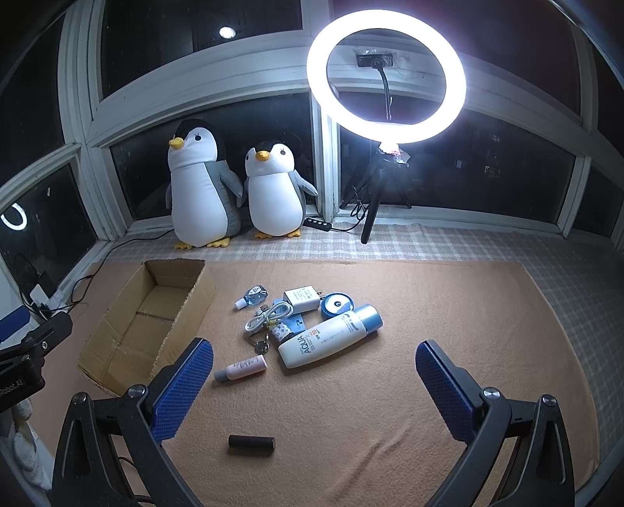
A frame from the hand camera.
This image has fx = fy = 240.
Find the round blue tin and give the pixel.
(337, 304)

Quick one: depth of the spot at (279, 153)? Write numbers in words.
Forty-three centimetres

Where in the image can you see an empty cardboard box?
(113, 351)

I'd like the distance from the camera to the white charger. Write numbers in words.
Thirty-six centimetres

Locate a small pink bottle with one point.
(242, 368)

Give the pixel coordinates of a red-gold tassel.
Not in the image

